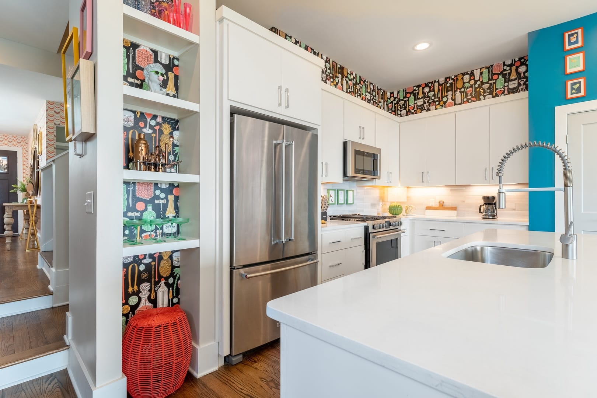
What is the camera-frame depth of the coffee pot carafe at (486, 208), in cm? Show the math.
Edges: (487, 195), (487, 219)
Actual span parallel to the image plane ≈ 29.9 cm
Span in pixels = 219 − 195 = 24 px
Focal length ≈ 310 px
Depth = focal length × actual span ÷ span in pixels = 310 × 29.9 ÷ 24 = 386.2 cm
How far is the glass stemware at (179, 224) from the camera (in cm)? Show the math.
Edges: (180, 217), (180, 240)
Actual span parallel to the image plane ≈ 15.3 cm
Span in pixels = 240 − 217 = 23 px
Depth = focal length × actual span ÷ span in pixels = 310 × 15.3 ÷ 23 = 206.2 cm
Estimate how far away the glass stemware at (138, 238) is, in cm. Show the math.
Edges: (135, 219), (135, 244)
Actual span parallel to the image plane ≈ 15.0 cm
Span in pixels = 244 − 219 = 25 px
Depth = focal length × actual span ÷ span in pixels = 310 × 15.0 ÷ 25 = 186.0 cm
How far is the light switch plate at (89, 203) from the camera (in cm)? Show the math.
Edges: (89, 191), (89, 213)
Actual span parallel to the image plane ≈ 12.1 cm
Span in pixels = 213 − 191 = 22 px
Depth = focal length × actual span ÷ span in pixels = 310 × 12.1 ÷ 22 = 170.5 cm
